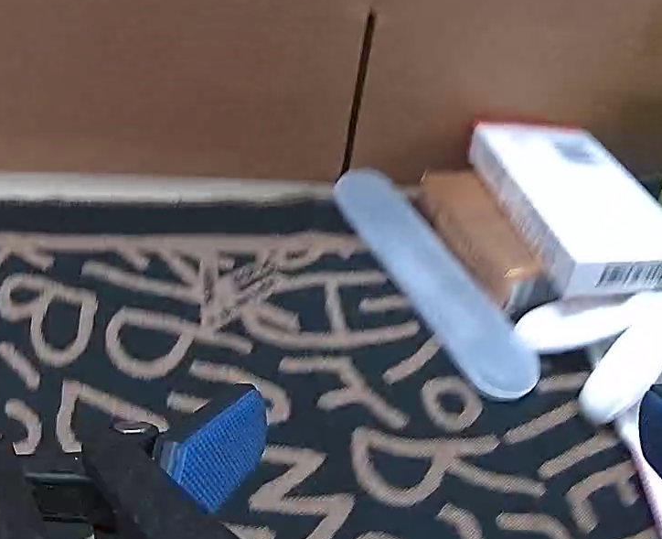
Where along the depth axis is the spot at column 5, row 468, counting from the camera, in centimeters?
about 9.1 cm
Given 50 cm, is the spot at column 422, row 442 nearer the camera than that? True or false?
true
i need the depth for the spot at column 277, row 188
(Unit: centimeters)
about 31.9 cm
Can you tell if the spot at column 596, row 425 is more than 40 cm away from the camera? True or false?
false
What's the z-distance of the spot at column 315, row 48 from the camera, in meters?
about 0.275 m
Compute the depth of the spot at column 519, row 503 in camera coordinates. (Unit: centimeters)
about 21.2 cm
